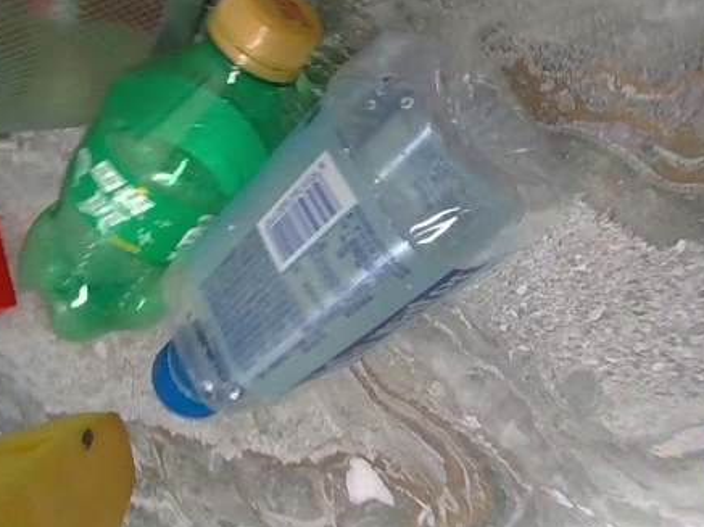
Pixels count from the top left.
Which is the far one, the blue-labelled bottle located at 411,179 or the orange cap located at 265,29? That would be the orange cap.
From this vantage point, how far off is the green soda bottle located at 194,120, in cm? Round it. Maybe 19 centimetres.
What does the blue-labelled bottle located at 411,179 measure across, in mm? Close to 55 millimetres.
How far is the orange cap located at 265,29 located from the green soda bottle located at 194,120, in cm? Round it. Around 4 centimetres.
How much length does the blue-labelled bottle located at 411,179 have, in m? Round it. around 0.12 metres
